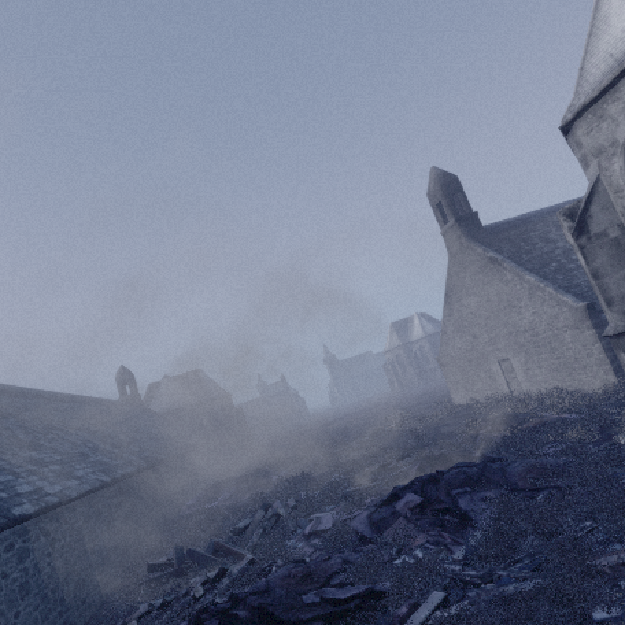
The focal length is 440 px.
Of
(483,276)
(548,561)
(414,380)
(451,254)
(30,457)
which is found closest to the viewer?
(548,561)

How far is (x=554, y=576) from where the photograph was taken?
5202mm

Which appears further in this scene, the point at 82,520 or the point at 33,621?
the point at 82,520

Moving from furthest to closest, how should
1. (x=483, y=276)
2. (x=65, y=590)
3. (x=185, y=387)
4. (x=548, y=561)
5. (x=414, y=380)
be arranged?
(x=414, y=380)
(x=185, y=387)
(x=483, y=276)
(x=65, y=590)
(x=548, y=561)

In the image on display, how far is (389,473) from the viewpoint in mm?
14943

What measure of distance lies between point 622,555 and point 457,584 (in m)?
2.11

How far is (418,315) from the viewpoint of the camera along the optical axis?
78048 mm

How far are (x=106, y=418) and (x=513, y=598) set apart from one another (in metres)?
27.1

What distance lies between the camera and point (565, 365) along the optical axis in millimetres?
18392

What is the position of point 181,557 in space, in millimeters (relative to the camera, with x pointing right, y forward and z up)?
(-3209, 10408, -5998)

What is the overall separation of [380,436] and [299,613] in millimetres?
19794

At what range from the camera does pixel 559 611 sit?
466 centimetres

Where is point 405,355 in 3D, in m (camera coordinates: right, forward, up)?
(15.92, 76.33, -7.63)

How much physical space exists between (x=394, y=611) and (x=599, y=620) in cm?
232

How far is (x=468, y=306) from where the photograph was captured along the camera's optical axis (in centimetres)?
2463

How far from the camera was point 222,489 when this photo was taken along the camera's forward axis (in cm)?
2289

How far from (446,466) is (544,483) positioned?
3.01 metres

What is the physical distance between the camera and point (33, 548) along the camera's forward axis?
8840 mm

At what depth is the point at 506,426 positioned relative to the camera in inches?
540

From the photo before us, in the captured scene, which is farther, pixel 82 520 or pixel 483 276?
pixel 483 276

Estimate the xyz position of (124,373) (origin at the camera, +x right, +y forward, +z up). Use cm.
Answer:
(-1940, 4420, -634)

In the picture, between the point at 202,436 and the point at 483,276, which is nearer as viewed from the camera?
the point at 483,276

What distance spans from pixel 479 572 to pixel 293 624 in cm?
261
